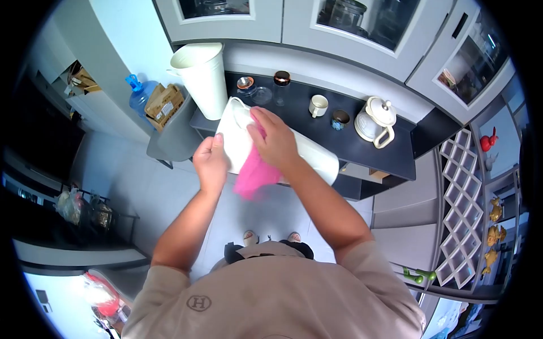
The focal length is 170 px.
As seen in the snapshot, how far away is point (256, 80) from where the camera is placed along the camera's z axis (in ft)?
2.534

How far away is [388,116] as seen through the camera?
1.917 feet

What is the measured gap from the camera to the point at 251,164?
0.374m

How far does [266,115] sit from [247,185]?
16.6cm

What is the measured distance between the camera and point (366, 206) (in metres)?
1.482

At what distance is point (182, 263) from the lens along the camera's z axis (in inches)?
11.73

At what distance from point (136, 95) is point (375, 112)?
1314 millimetres

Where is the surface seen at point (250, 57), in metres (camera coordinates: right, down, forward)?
(-0.084, -0.521, 0.693)

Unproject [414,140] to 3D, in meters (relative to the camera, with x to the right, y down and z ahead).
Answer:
(0.860, -0.160, 0.746)

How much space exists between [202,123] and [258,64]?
394mm

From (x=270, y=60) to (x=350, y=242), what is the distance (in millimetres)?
763

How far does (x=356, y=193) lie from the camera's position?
1420 millimetres

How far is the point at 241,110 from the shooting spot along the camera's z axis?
0.369 meters

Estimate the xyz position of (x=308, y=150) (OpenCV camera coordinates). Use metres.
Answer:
(0.101, -0.045, 0.431)

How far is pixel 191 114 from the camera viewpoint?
760mm

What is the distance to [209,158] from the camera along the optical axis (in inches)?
12.53
